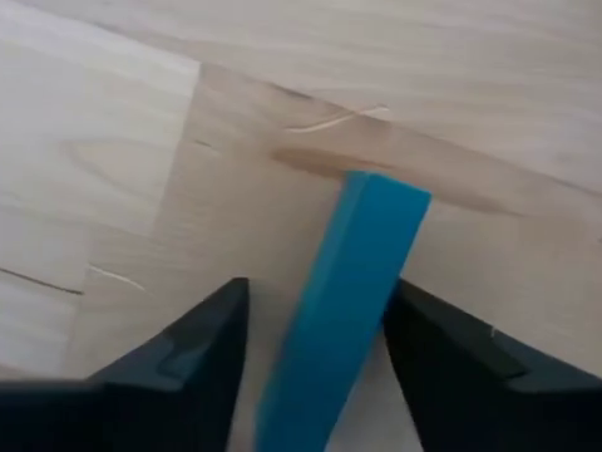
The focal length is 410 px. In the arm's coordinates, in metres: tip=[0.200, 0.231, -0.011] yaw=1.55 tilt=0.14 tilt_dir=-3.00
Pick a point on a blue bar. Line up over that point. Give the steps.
Blue bar: at (349, 301)
Spot straight below the gripper: (321, 293)
Gap right in the picture ≈ 0.004 m
Gap up in the picture ≈ 0.007 m
Picture right, in the arm's axes = (cos(yaw), sin(yaw)) = (cos(1.55), sin(1.55)) = (0.021, 1.000)
Picture up, in the arm's axes = (-sin(yaw), cos(yaw)) = (-1.000, 0.021)
Move = gap right · picture right + gap up · picture up = 0.004 · (0.021, 1.000) + 0.007 · (-1.000, 0.021) = (-0.007, 0.004) m
Goal = tip + move = (0.200, 0.231) + (-0.007, 0.004) = (0.193, 0.235) m
Length of the move = √((-0.007)² + 0.004²) = 0.008 m
Lined up before moving (within 0.02 m)? 0.008 < 0.02, so yes
